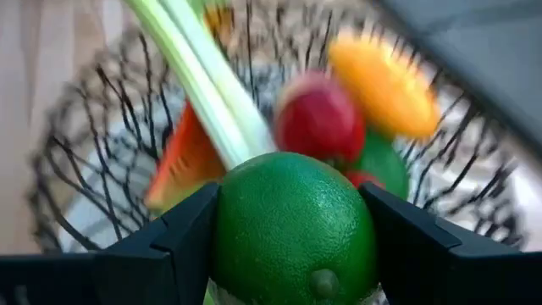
### the depth at the watermelon slice at pixel [182, 161]? (Unit: mm)
196

### Seen from the camera, which is farther off, the surface at [150, 224] or the surface at [500, 210]?
surface at [500, 210]

### I wonder if the surface at [456, 207] is further away from the camera than the surface at [421, 68]. Answer yes or no.
No.

